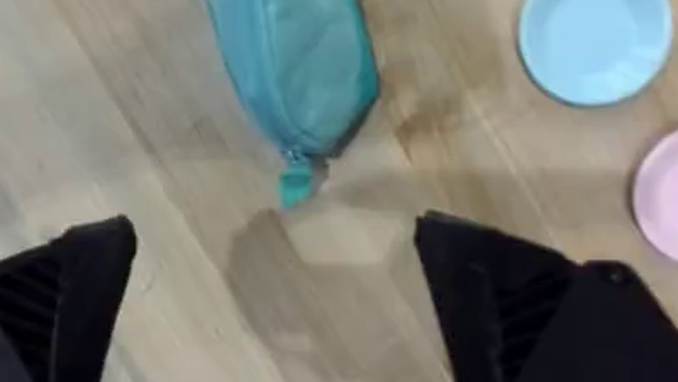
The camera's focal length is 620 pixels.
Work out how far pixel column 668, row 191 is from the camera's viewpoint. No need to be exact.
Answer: Roughly 37 cm.
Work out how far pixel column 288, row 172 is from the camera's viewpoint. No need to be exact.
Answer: Roughly 34 cm.
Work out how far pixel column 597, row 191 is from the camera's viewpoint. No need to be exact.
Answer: Roughly 38 cm.
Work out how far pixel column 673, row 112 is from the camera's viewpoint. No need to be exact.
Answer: Roughly 37 cm.
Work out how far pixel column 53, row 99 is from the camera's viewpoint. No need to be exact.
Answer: Roughly 38 cm.
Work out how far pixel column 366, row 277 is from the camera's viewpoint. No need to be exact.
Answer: Roughly 38 cm.
